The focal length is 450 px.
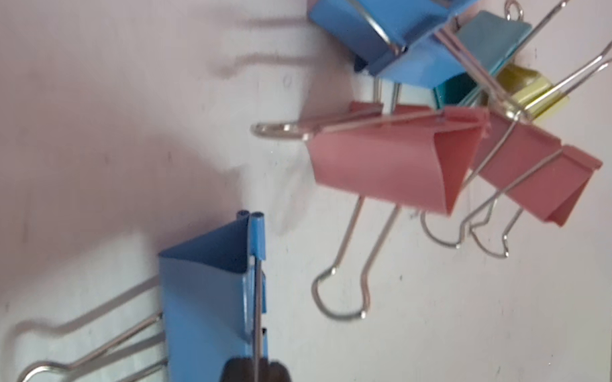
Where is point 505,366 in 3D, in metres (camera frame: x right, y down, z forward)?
(0.124, 0.102, 0.320)

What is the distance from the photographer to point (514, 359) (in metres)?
0.33

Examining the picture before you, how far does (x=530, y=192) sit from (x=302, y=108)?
0.365 feet

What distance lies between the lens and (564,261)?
14.81 inches

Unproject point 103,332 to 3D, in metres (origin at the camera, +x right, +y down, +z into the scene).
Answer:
(-0.054, 0.035, 0.119)

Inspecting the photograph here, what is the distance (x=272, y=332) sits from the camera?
6.44 inches

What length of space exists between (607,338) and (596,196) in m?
0.15

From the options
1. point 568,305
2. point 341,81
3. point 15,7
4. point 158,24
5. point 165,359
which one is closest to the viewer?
point 15,7

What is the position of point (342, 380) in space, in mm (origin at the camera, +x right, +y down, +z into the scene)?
(13, 71, 197)

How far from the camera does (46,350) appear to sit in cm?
10.9

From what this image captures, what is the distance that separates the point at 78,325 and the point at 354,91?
120 mm

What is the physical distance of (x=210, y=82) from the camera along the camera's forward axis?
0.419ft

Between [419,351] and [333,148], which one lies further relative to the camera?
[419,351]

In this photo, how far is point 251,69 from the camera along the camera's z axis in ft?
0.45

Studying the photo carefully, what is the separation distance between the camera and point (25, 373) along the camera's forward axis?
0.11 m

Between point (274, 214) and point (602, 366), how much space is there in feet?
1.51

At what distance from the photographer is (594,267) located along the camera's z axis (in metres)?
0.43

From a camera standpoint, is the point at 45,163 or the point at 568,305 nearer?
the point at 45,163

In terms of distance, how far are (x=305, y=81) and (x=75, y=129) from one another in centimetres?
7.9

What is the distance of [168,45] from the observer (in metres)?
0.12

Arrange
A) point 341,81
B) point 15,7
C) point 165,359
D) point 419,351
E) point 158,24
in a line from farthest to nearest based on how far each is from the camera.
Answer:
point 419,351, point 341,81, point 165,359, point 158,24, point 15,7

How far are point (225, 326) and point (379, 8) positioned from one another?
95 millimetres

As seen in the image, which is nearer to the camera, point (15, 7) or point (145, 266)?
point (15, 7)
